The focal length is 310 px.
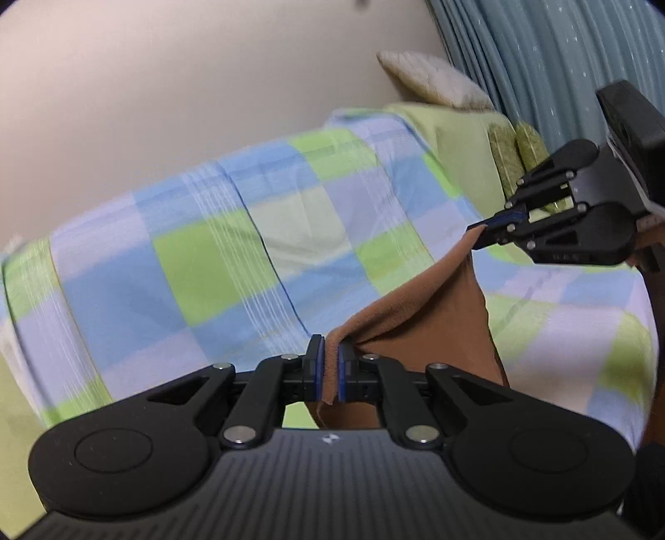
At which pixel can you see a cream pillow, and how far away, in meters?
(432, 79), 1.015 meters

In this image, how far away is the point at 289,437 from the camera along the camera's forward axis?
6.1 cm

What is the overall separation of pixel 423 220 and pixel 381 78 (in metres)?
0.770

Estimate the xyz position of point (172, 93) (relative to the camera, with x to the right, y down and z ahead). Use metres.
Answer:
(-0.459, -0.512, 0.689)

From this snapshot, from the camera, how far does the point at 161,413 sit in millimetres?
62

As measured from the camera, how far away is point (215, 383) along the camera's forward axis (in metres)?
0.079

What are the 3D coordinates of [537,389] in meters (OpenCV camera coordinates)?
(0.300, 0.173, 0.354)

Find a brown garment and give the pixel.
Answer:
(419,316)

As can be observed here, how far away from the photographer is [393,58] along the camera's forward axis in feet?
3.470

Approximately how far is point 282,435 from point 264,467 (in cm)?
1.1

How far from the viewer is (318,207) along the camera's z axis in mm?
605

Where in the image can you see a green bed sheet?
[457,146]

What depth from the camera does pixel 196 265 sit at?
1.527 ft

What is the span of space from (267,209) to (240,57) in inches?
25.44

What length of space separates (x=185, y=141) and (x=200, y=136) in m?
0.044

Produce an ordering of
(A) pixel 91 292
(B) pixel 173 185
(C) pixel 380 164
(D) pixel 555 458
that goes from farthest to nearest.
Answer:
(C) pixel 380 164, (B) pixel 173 185, (A) pixel 91 292, (D) pixel 555 458

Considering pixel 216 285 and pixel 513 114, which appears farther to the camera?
pixel 513 114

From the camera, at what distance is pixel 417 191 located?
73.7cm

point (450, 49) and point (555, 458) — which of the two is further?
point (450, 49)

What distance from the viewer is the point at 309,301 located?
572mm
